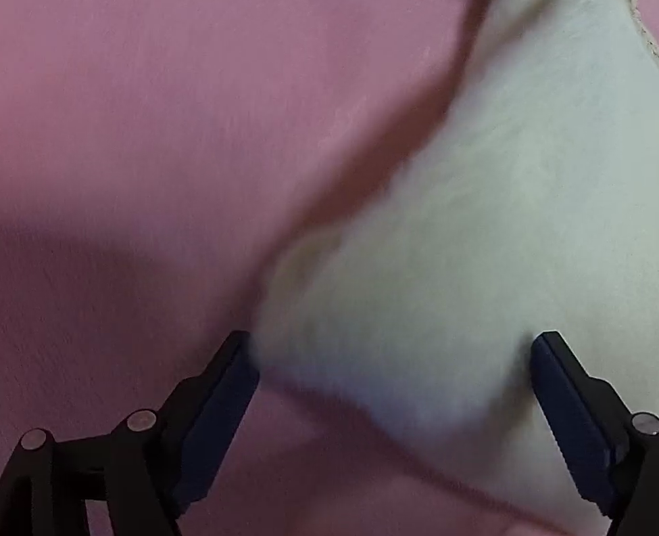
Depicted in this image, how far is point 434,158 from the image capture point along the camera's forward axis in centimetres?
11.6

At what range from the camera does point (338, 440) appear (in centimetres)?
13.8

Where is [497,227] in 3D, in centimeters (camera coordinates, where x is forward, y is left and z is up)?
(11.6, -5.0, 1.2)

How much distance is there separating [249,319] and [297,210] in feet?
0.128

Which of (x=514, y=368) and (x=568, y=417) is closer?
(x=568, y=417)

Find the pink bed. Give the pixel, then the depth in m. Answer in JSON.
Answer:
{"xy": [120, 75], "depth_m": 0.116}

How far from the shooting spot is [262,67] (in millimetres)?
132

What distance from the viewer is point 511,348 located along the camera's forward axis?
11.6 centimetres

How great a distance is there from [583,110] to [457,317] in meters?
0.098

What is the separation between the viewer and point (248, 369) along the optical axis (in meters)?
0.112

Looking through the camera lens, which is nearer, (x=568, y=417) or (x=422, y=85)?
(x=568, y=417)

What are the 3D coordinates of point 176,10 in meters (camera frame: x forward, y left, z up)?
(0.121, 0.059, 0.089)

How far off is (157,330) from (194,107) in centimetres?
7.2

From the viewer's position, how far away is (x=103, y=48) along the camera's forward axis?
11.3cm

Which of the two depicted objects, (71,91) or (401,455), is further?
(401,455)

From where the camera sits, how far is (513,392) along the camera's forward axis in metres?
0.117

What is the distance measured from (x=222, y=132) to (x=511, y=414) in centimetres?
13.0

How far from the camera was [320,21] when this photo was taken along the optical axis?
139mm

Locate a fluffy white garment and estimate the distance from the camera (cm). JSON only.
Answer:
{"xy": [527, 189], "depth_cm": 12.0}
